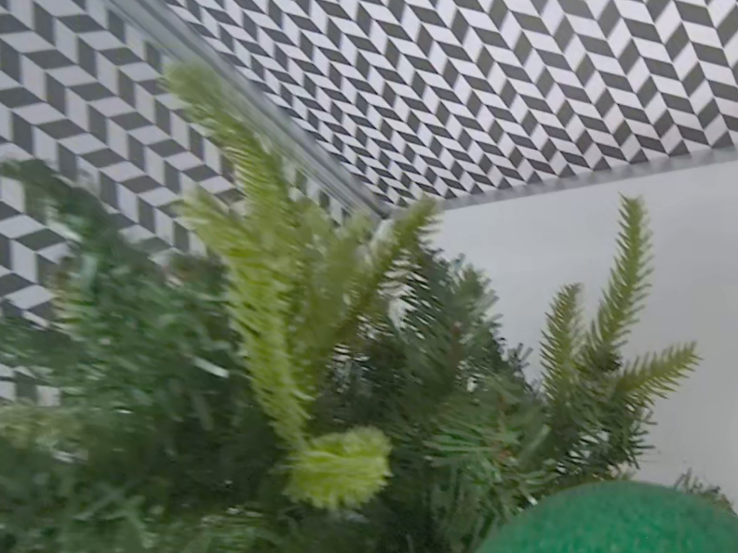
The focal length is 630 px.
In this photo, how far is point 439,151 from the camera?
0.765 metres

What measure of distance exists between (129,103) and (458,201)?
0.373 metres

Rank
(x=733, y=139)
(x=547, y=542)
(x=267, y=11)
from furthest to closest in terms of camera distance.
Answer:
(x=267, y=11) > (x=733, y=139) > (x=547, y=542)

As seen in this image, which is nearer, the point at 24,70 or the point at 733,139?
the point at 733,139

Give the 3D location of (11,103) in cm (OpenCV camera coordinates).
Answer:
(-32.3, -15.5, 74.6)

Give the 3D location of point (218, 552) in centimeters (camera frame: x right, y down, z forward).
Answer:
(-3.5, 6.6, 17.8)

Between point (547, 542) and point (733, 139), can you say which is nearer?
point (547, 542)

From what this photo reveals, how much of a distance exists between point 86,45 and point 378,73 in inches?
12.00

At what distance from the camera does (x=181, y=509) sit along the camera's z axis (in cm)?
18.3

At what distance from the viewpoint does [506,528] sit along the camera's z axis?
83 mm

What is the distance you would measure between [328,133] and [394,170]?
0.089 metres

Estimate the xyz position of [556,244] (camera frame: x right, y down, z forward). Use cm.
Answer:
(19.3, -3.1, 61.8)

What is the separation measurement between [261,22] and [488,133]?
0.862 ft

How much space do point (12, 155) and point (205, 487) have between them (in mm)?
647

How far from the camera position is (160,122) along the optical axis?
83.8cm

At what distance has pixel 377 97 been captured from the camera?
2.435ft

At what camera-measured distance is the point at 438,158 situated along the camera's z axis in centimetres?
77.5

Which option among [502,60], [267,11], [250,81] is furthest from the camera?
[250,81]

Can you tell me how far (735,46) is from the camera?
445 mm

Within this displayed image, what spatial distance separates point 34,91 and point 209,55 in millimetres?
176

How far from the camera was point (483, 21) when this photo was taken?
0.574 meters

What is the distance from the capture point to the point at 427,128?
2.432 ft
